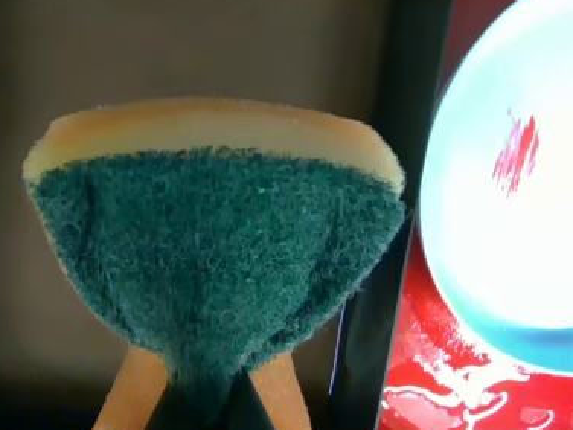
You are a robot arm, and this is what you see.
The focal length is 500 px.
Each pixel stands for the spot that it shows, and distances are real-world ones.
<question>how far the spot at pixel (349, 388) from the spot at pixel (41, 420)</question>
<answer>Approximately 145 millimetres.</answer>
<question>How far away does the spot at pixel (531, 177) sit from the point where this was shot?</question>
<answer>Approximately 248 millimetres.</answer>
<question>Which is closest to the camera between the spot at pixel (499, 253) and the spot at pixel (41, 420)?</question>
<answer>The spot at pixel (41, 420).</answer>
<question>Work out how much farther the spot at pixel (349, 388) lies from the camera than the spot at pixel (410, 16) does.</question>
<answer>Approximately 31 millimetres.</answer>
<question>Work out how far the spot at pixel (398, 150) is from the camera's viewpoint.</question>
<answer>Approximately 209 millimetres.</answer>
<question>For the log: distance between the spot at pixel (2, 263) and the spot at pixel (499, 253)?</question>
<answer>Approximately 230 millimetres.</answer>
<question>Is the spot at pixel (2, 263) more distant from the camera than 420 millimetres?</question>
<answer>No.</answer>
